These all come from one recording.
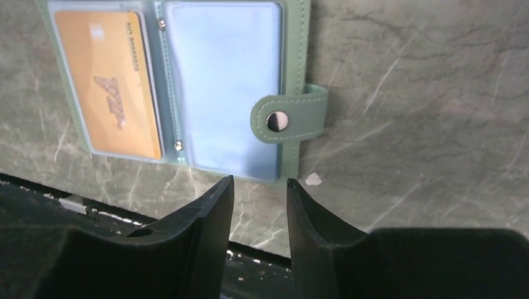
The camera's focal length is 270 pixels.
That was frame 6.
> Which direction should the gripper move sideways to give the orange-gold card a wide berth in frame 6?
Right
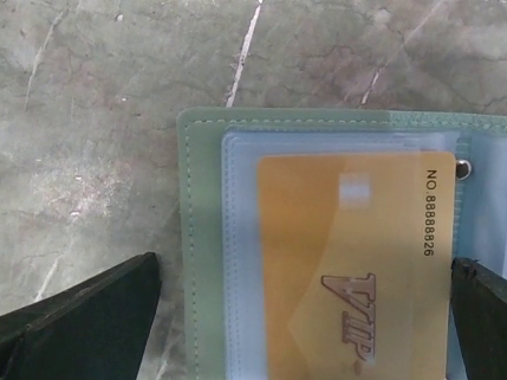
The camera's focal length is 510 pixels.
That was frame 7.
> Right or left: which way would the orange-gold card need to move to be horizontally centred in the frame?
Left
